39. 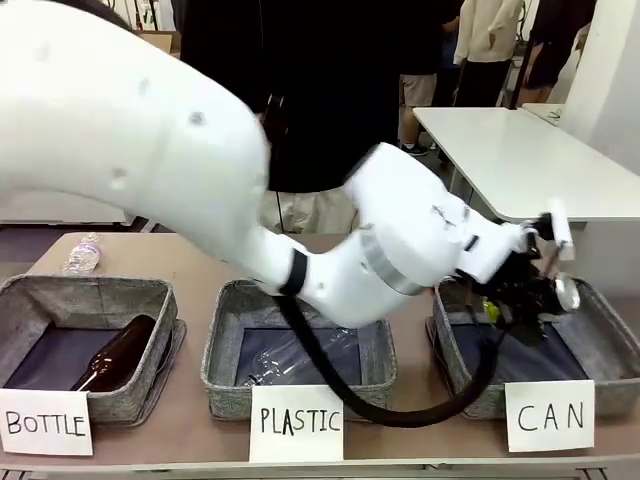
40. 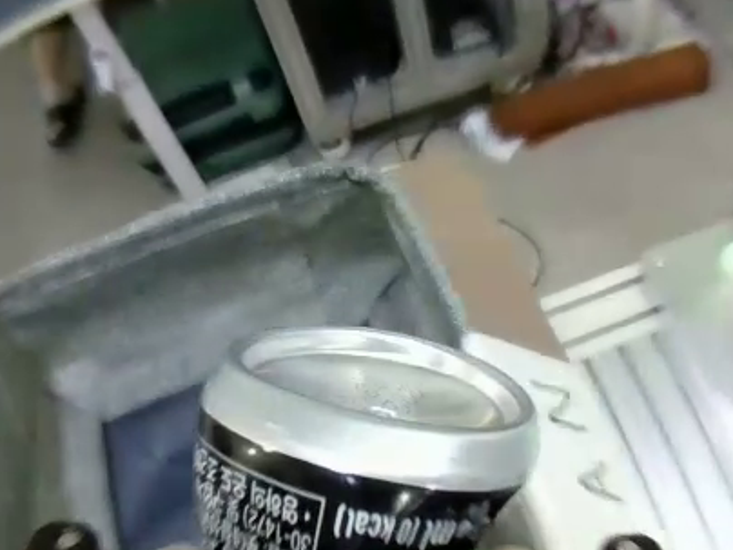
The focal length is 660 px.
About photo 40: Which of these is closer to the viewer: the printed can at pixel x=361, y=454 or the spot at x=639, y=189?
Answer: The printed can at pixel x=361, y=454 is nearer.
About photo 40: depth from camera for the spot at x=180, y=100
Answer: That's 1.44m.
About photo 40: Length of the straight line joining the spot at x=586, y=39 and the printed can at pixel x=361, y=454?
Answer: The distance is about 1.75m.
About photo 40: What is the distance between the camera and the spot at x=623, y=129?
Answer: 1.49m or so.
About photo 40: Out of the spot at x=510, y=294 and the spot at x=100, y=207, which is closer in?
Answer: The spot at x=510, y=294 is closer.
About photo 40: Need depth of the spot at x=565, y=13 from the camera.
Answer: Depth: 1.64m.
